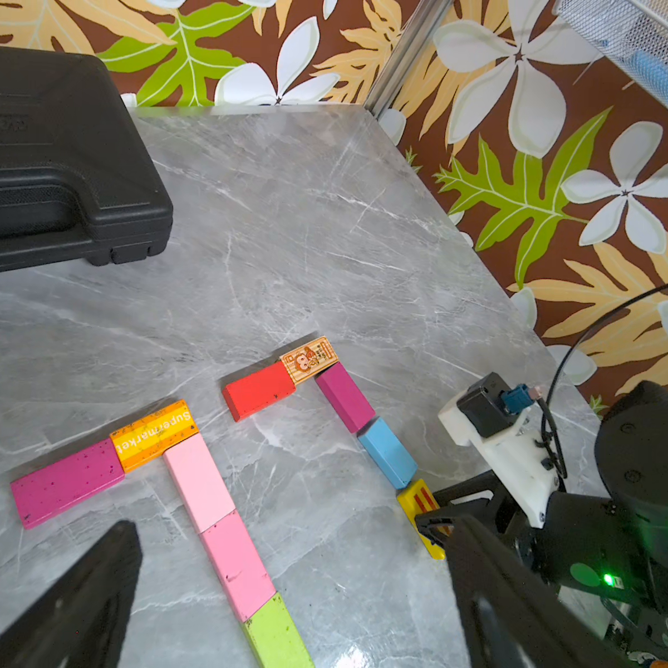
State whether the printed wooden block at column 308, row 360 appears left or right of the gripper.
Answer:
Right
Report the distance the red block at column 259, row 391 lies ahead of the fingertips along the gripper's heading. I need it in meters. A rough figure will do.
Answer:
About 0.21 meters
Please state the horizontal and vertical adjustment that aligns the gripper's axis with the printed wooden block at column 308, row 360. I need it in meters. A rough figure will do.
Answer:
0.02 meters right, 0.10 meters down
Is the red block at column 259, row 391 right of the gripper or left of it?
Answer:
Left
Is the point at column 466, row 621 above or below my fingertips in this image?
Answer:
Below
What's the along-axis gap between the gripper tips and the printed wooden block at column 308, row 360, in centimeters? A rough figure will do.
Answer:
About 25 centimeters
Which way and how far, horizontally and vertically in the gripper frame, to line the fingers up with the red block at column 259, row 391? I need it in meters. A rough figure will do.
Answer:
0.03 meters left, 0.10 meters down
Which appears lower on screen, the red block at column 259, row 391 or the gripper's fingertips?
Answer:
The gripper's fingertips
